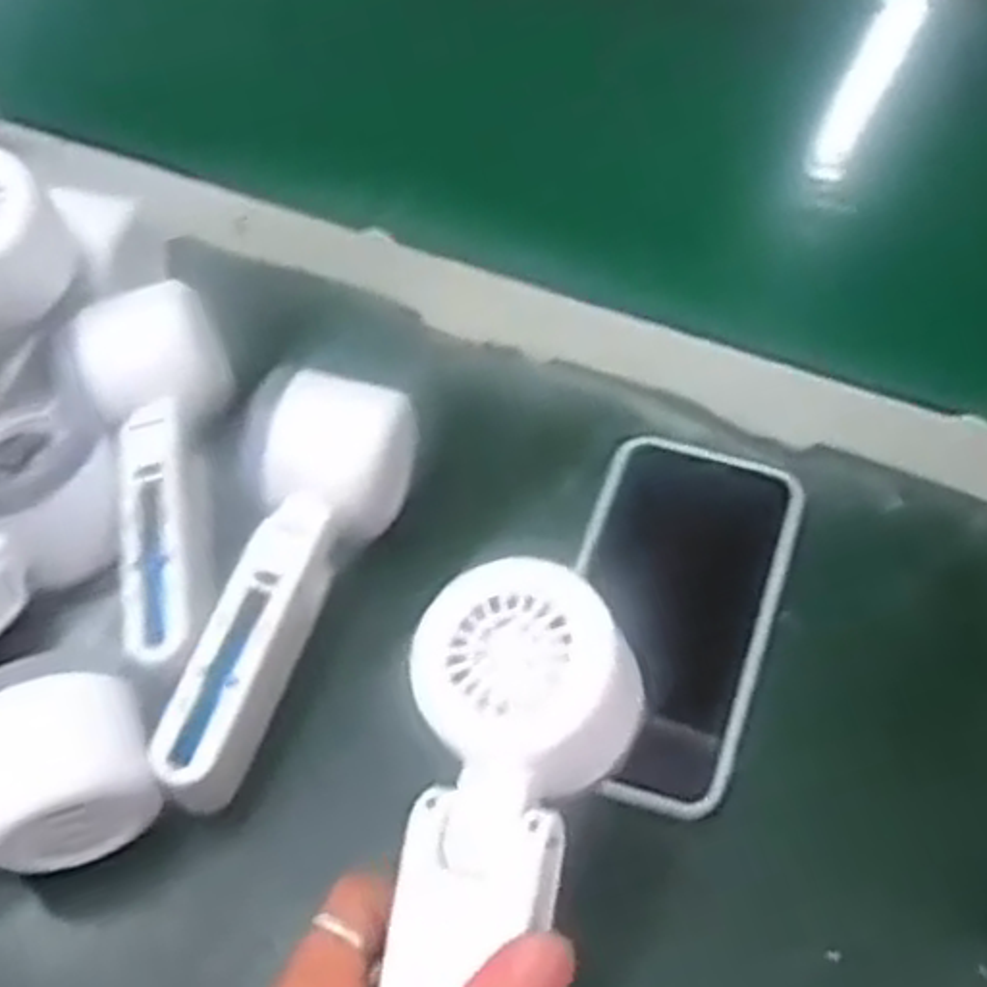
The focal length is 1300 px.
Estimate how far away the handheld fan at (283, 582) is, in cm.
46.2
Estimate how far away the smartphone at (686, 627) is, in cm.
47.8
